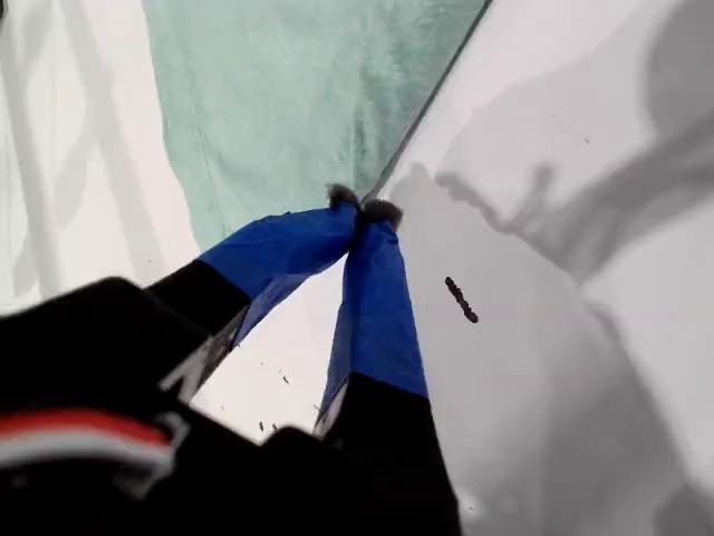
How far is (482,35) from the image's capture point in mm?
228

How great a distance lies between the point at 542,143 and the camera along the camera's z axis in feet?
0.699

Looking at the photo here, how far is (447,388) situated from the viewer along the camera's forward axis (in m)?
0.246

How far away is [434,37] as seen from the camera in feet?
0.768

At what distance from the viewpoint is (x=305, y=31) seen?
0.935 ft

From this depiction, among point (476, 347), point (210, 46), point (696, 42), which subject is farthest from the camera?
point (210, 46)

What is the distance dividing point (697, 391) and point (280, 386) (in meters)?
0.192

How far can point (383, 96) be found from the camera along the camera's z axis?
0.249 metres

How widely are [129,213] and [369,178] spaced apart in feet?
0.707

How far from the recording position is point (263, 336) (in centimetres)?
30.5

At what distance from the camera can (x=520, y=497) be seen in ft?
0.740

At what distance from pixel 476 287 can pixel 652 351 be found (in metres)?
0.069

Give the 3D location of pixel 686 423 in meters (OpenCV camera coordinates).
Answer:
(0.112, 0.053, 0.186)

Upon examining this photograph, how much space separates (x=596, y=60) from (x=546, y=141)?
3.2 cm

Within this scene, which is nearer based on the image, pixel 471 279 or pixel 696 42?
pixel 696 42

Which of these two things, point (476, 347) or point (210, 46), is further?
point (210, 46)

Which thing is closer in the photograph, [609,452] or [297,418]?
[609,452]

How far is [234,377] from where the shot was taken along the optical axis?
32.2cm

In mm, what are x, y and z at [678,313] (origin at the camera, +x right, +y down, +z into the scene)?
(110, 15, 186)

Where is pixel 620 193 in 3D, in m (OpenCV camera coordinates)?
(0.095, -0.026, 0.196)

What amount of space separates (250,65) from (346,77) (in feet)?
0.244

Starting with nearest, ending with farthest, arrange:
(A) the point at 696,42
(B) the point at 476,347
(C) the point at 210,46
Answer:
(A) the point at 696,42, (B) the point at 476,347, (C) the point at 210,46

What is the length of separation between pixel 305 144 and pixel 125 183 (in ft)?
0.590
